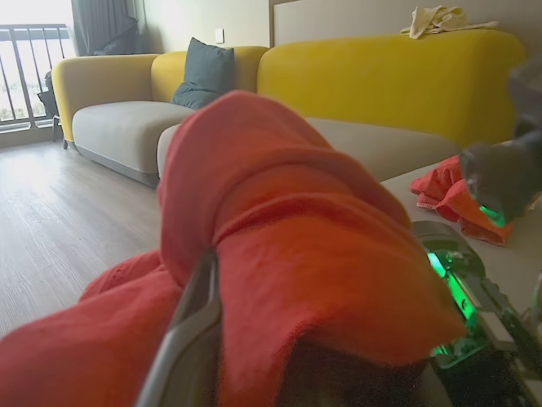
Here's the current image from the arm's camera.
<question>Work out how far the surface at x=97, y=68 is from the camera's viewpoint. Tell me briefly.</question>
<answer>Roughly 8.0 ft from the viewpoint.</answer>
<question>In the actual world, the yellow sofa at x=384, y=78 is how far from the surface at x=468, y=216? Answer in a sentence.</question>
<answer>I'd say 3.3 ft.</answer>
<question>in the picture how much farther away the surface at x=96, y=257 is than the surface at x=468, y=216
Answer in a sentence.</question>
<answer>The surface at x=96, y=257 is 2.4 ft farther back.</answer>
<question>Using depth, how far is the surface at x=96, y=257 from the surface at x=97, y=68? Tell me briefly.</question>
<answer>Just about 5.3 ft.</answer>
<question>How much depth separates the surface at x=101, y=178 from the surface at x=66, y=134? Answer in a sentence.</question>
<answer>Depth difference is 1.7 ft.</answer>
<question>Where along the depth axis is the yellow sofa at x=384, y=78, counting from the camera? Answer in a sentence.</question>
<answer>The camera is 4.7 ft from the yellow sofa at x=384, y=78.</answer>
